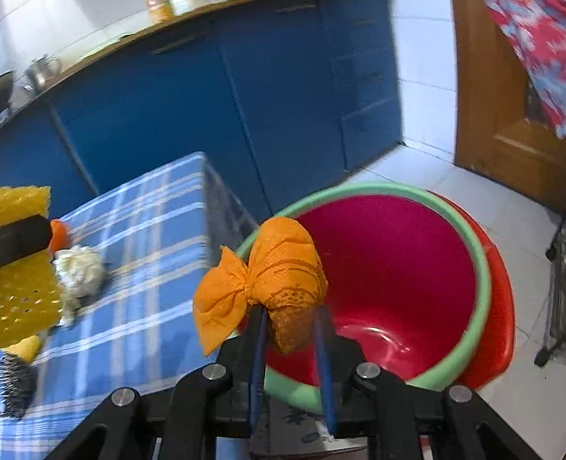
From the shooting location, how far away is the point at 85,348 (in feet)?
0.758

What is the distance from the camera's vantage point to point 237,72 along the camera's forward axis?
2.522 feet

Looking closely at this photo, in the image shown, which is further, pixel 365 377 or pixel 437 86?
pixel 437 86

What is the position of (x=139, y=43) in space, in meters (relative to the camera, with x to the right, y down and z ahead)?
(-0.357, -0.461, 0.578)

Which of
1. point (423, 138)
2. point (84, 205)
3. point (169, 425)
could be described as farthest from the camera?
point (423, 138)

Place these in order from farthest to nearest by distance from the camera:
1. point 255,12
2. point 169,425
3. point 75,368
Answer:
1. point 255,12
2. point 75,368
3. point 169,425

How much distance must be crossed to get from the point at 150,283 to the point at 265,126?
29.23 inches

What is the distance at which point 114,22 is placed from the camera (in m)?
0.840

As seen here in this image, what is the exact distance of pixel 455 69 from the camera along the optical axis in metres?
0.910

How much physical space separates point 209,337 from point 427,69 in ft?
4.255

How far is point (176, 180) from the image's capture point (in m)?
0.429

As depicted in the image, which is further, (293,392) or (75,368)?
(75,368)

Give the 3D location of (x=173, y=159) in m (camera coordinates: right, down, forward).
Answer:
(-0.306, -0.197, 0.784)

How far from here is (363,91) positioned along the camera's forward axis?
42.37 inches

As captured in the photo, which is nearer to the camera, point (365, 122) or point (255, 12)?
point (255, 12)

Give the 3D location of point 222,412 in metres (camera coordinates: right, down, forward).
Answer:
(-0.016, 0.046, 0.065)

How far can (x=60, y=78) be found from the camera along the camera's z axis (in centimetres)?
49.8

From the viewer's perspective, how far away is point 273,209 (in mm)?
1087

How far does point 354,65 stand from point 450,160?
0.606 m

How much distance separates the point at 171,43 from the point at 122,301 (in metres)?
0.664

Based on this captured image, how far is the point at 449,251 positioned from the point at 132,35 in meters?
0.789

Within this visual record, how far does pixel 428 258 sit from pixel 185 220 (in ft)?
0.936

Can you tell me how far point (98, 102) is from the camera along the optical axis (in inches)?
23.29
